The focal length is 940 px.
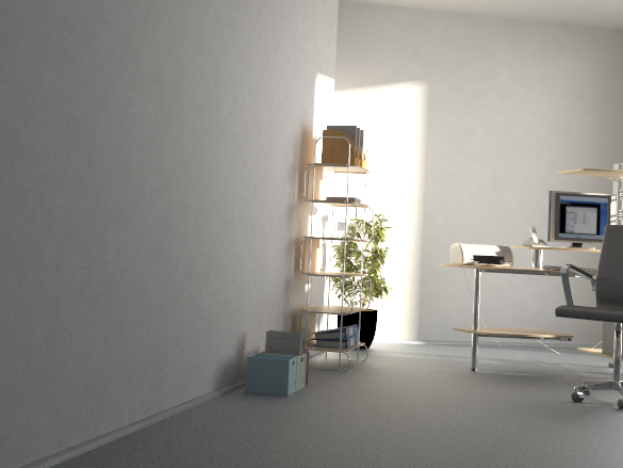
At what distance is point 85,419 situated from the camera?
3745mm

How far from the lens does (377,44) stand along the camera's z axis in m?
8.32

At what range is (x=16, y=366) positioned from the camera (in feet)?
10.6

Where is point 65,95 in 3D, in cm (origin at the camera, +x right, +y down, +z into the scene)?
(-90, -51, 344)

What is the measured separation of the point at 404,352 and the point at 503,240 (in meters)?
1.63

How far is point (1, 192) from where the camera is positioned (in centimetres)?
309

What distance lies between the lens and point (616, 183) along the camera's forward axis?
23.9 ft

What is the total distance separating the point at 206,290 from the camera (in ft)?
16.2

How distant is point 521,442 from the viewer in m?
4.28

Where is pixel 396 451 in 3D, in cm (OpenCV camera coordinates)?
(35, 90, 398)

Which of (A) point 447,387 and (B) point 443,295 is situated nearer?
(A) point 447,387

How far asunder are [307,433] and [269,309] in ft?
6.02

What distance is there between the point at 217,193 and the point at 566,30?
4965mm

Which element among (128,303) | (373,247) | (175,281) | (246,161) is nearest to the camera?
(128,303)

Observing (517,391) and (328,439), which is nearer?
(328,439)

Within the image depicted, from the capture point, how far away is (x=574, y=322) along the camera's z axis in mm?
8722

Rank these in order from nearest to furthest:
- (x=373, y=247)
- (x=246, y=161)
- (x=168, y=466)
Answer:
(x=168, y=466)
(x=246, y=161)
(x=373, y=247)

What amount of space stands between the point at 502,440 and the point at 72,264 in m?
2.06

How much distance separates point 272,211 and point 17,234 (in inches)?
113

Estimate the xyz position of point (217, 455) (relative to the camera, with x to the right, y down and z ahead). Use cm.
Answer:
(-36, 86, 375)

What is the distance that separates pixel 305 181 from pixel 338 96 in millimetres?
1997

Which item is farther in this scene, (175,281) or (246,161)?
(246,161)

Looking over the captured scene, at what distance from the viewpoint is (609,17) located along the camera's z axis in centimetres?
840
